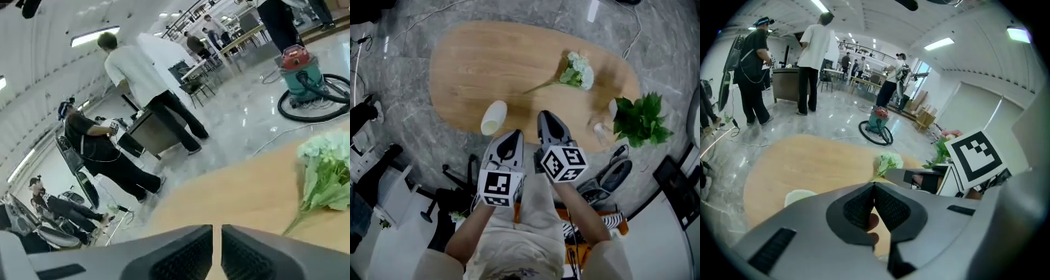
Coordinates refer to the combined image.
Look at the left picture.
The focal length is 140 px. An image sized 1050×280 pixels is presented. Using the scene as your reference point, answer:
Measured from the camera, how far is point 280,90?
132.7 cm

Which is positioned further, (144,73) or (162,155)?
(162,155)

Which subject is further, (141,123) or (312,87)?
(141,123)

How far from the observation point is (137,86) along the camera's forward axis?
4.940 feet

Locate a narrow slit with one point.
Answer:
[218,233]

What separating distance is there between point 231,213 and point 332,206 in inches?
8.18

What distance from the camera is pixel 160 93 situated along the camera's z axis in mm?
1551

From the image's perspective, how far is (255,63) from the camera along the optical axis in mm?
2860

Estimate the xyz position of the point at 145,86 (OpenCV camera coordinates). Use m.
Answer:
(-0.315, -0.539, 1.495)

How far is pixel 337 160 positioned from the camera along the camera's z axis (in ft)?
0.384

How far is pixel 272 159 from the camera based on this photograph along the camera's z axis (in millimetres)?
297

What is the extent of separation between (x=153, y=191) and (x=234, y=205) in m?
1.686

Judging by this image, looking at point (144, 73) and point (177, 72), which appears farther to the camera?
point (177, 72)

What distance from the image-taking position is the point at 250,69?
2754mm

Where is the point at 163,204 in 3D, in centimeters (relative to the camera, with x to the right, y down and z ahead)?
(-5.2, 24.7, 54.0)

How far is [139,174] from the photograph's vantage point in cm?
177.4

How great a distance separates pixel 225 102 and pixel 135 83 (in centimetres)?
152.3

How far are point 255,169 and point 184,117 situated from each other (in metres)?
1.525
